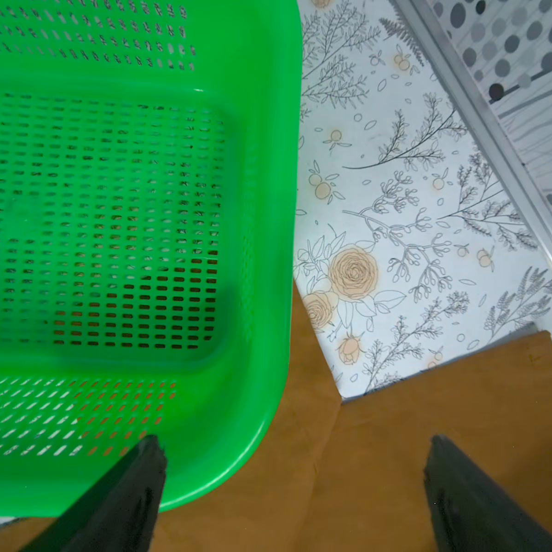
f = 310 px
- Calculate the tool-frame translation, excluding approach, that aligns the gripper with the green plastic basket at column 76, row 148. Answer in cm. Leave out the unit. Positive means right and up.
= [-16.7, 6.4]
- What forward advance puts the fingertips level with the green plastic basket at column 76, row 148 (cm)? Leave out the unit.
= 18.6
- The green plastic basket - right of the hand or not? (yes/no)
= No
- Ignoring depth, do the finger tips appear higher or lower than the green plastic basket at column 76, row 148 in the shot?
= Lower
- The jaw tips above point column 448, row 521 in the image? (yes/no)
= Yes
